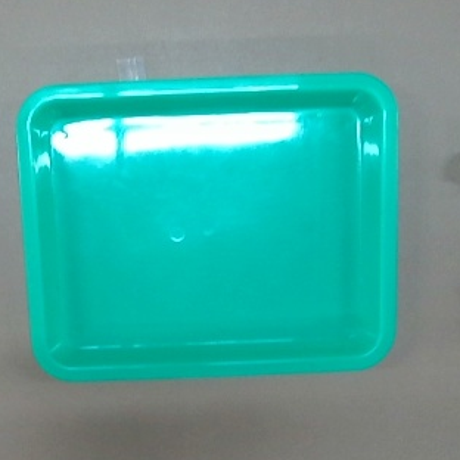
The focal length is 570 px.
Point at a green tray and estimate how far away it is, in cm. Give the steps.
Position in the image: (207, 242)
Edges: (23, 229), (397, 215)
Size in the image = √((397 − 23)² + (229 − 215)²) = 374 px
Real size ≈ 34.3 cm
Depth = focal length × real size ÷ size in the image = 570 × 34.3 ÷ 374 = 52.3 cm
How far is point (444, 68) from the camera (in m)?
0.516
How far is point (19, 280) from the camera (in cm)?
56.1
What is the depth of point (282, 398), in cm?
57.7
